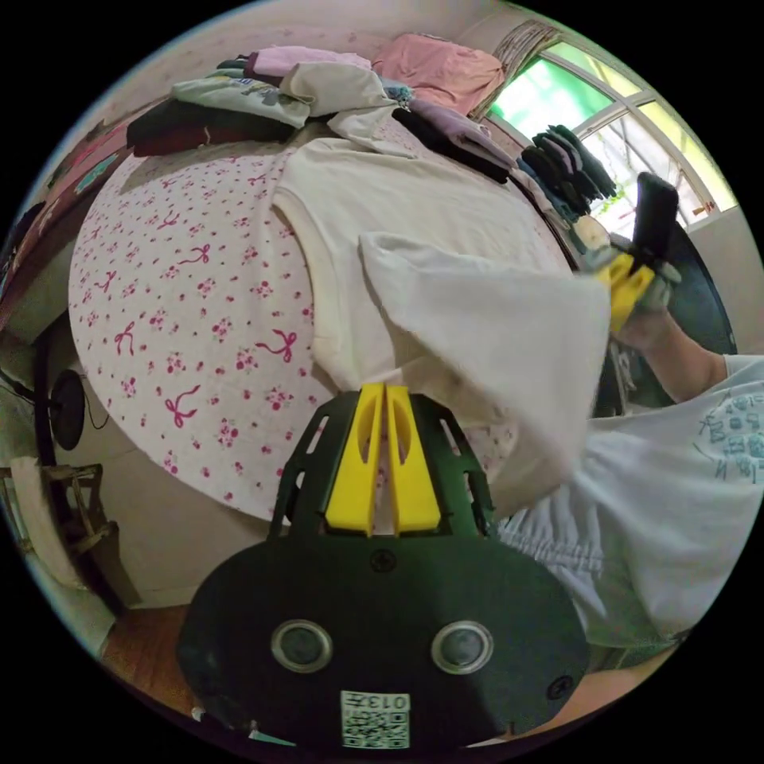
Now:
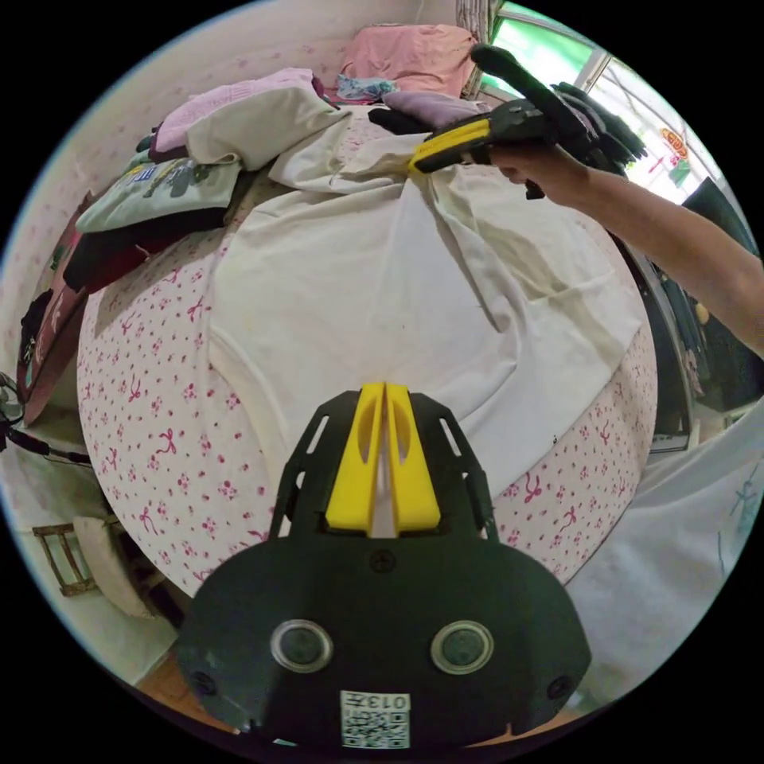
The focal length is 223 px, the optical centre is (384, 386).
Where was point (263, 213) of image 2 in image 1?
[323, 144]
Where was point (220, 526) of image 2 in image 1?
[240, 327]
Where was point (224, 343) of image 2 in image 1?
[288, 200]
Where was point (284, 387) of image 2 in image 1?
[337, 235]
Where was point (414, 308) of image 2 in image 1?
[426, 225]
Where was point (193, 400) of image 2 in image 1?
[248, 226]
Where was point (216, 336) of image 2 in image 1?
[280, 195]
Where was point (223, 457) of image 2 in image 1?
[269, 265]
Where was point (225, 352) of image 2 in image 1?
[288, 205]
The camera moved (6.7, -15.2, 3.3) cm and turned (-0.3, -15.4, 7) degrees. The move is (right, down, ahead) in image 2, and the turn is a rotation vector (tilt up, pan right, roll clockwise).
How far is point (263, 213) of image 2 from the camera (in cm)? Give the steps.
In image 1: (323, 144)
Lens distortion: too large to triangulate
Estimated depth: about 18.9 cm
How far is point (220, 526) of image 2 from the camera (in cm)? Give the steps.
In image 1: (240, 327)
Lens distortion: too large to triangulate
Estimated depth: about 13.5 cm
